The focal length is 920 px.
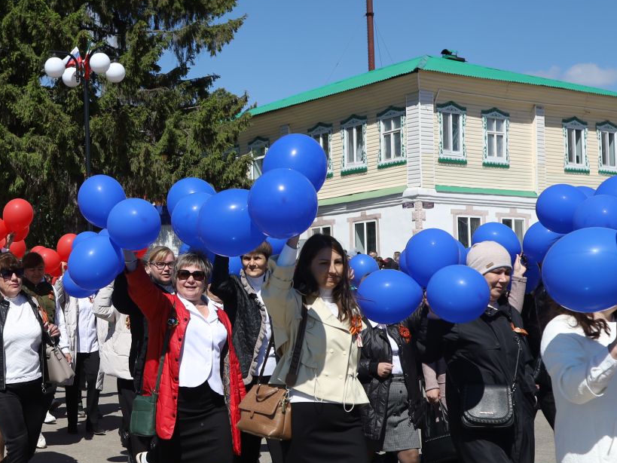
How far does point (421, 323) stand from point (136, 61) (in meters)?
17.9

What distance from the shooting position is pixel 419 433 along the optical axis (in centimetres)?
656

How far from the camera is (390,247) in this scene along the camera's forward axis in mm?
30127

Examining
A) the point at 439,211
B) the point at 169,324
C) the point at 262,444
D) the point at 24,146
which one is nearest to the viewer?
the point at 169,324

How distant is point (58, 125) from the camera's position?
72.3 feet

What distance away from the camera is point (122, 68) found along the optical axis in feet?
49.6

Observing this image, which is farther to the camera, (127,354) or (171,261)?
(127,354)

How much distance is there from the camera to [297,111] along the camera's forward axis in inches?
1353

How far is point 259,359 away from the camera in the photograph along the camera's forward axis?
5.48 m

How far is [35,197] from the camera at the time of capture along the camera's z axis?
2284 centimetres

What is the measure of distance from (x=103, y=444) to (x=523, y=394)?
5.25m

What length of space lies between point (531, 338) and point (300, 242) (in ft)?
6.70

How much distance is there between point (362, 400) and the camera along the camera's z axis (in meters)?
4.65

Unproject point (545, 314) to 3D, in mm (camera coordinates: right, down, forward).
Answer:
(1297, 461, 5259)

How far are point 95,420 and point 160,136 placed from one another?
45.7 ft

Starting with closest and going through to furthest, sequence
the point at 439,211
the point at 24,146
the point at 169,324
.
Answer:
the point at 169,324, the point at 24,146, the point at 439,211

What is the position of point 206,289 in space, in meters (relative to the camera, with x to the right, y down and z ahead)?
(-0.66, 0.37, 5.86)

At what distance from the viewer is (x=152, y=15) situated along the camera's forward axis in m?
23.7

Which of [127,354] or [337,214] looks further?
[337,214]

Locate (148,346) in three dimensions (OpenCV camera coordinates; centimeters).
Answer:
(-108, 77, 607)

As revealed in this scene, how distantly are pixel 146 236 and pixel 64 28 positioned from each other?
59.2ft

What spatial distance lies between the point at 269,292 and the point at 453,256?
1.59 meters

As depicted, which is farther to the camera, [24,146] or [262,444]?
[24,146]
